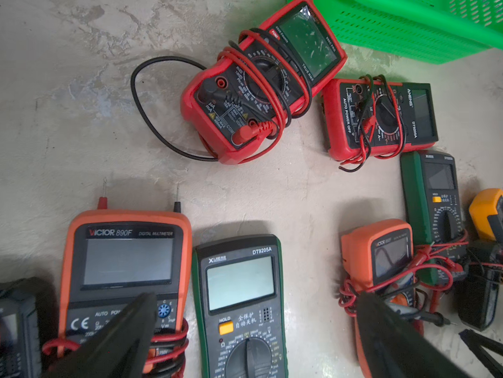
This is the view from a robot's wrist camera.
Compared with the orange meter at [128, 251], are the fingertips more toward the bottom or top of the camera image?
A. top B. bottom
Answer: B. bottom
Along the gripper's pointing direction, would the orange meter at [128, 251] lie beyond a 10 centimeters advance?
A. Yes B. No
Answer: B. No
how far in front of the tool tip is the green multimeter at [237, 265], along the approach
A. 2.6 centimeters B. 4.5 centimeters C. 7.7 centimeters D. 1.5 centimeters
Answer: C. 7.7 centimeters
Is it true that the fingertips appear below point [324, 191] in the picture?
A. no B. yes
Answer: B. yes
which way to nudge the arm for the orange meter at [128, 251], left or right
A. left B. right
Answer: A. left
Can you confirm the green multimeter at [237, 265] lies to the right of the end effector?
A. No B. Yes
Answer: A. No
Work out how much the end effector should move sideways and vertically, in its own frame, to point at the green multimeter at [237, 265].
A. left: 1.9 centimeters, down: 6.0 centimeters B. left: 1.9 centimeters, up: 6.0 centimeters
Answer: A. left: 1.9 centimeters, down: 6.0 centimeters
